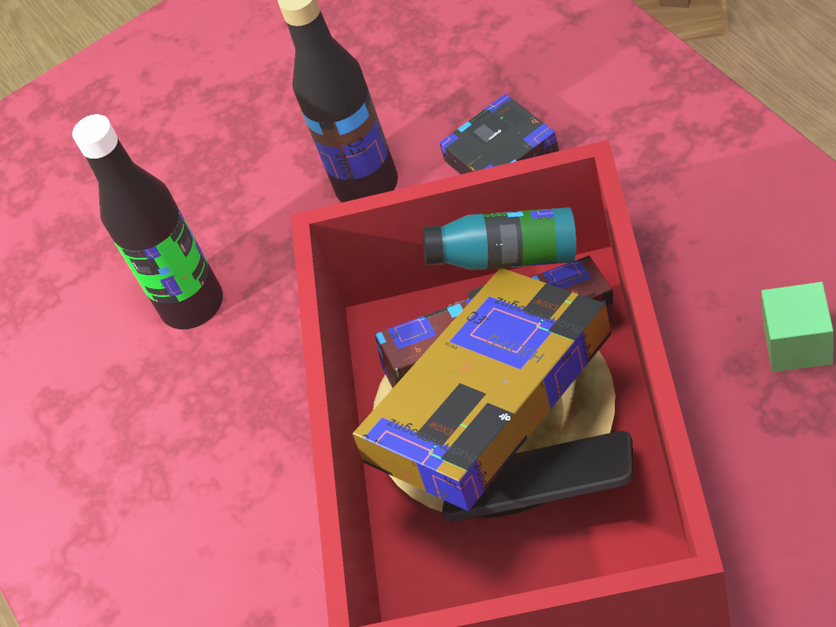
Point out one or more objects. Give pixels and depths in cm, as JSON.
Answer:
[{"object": "bottle", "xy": [502, 239], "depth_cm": 114.7}, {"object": "phone", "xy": [555, 475], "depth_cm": 111.6}]

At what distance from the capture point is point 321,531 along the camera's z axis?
104.7 cm

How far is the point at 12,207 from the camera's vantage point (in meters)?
1.46

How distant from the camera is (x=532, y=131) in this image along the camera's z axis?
4.399 feet

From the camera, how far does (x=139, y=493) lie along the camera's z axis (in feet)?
4.08

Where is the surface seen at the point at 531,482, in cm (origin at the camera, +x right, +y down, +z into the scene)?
(8.4, 12.4, 111.8)

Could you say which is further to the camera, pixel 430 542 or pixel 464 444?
pixel 430 542

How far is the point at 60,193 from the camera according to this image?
1461mm

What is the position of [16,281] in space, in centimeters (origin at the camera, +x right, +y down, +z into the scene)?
(-37.3, -3.0, 140.8)

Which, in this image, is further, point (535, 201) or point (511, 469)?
point (535, 201)

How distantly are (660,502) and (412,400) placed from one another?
0.676 feet

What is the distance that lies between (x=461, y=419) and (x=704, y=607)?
209mm

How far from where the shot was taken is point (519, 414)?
106.8cm

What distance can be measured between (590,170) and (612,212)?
6.2cm

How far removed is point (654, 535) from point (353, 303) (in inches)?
13.36

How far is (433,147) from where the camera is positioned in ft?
4.57

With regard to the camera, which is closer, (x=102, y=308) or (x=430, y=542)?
(x=430, y=542)

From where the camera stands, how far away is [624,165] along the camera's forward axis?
4.368 ft
